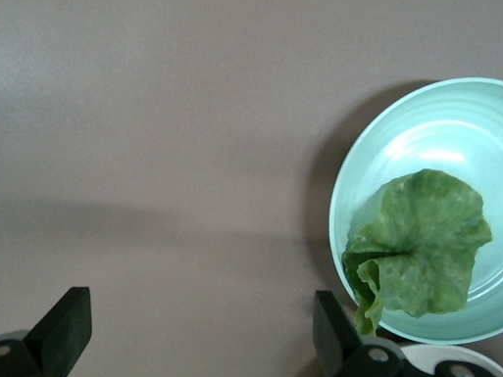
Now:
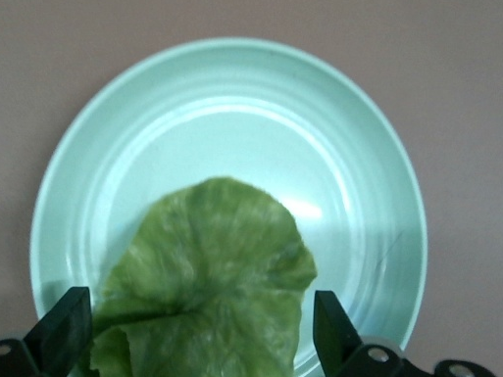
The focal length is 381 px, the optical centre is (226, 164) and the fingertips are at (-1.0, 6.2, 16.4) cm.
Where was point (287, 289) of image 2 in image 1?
[466, 246]
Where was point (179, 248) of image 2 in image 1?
[400, 214]
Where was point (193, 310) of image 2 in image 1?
[405, 253]
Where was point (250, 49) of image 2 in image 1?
[473, 82]
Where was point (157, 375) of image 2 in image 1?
[390, 288]
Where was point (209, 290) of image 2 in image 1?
[416, 242]
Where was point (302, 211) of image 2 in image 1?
[491, 197]
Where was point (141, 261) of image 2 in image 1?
[384, 223]
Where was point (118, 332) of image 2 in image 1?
[372, 263]
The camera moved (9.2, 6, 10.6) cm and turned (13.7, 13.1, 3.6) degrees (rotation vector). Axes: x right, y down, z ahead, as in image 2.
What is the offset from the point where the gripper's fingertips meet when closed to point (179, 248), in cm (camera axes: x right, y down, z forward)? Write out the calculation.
Match in image 1: (400, 214)
Lens distortion: small
Corrected for the turn = (400, 214) rotated by (-13.7, -13.1, -3.6) degrees = (315, 296)
Shift in x = 315 − 179 = 136 px
Pixels from centre = 315 − 226 = 89 px
Depth = (focal length × move right − pixels from centre × move ahead) / shift = (381 × 9.2 − 89 × 10.6) / 136 = (3505.2 − 943.4) / 136 = 2561.8 / 136 = 18.8 cm
Right of the camera = (x − centre x) × depth / focal length = (179 − 226) × 18.8 / 381 = -2.3 cm
Down from the camera = (y − centre y) × depth / focal length = (248 − 164) × 18.8 / 381 = 4.1 cm
From the fingertips = (right, down, depth) − fingertips = (-2.3, 4.1, 18.8) − (-1.0, 6.2, 16.4) = (-1.3, -2.1, 2.4) cm
Would closing now pinch that exact spot? no
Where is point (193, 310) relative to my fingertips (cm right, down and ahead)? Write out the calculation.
Match in image 1: (405, 253)
Lens distortion: small
Corrected for the turn = (405, 253) rotated by (-13.7, -13.1, -3.6) degrees = (325, 336)
Shift in x = 325 − 193 = 132 px
Pixels from centre = 325 − 226 = 99 px
Depth = (focal length × move right − pixels from centre × move ahead) / shift = (381 × 9.2 − 99 × 10.6) / 132 = (3505.2 − 1049.4) / 132 = 2455.8 / 132 = 18.6 cm
Right of the camera = (x − centre x) × depth / focal length = (193 − 226) × 18.6 / 381 = -1.6 cm
Down from the camera = (y − centre y) × depth / focal length = (310 − 164) × 18.6 / 381 = 7.1 cm
From the fingertips = (right, down, depth) − fingertips = (-1.6, 7.1, 18.6) − (-1.0, 6.2, 16.4) = (-0.6, 0.9, 2.2) cm
Would closing now pinch that exact spot? no
